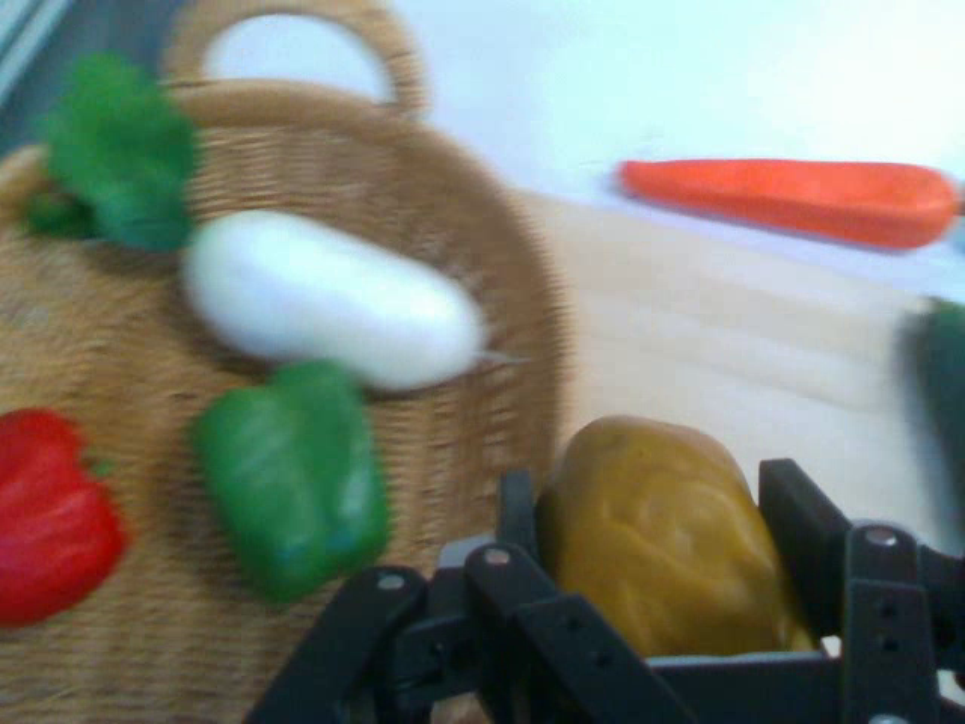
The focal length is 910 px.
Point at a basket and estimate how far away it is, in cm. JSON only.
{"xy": [498, 317], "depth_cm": 39.5}
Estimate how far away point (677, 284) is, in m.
0.45
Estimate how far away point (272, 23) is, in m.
0.49
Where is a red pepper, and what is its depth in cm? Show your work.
Location: (55, 513)
Endpoints: (64, 418), (64, 610)
Apparent size = 610 - 418 = 192 px
Real size ≈ 7.0 cm
Distance from the camera = focal length · real size / apparent size = 910 · 7.0 / 192 = 33.2 cm
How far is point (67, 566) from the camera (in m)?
0.32
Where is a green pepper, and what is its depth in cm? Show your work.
Location: (294, 475)
Endpoints: (217, 516), (375, 448)
Apparent size = √((375 - 217)² + (516 - 448)²) = 172 px
Real size ≈ 6.1 cm
Distance from the camera = focal length · real size / apparent size = 910 · 6.1 / 172 = 32.3 cm
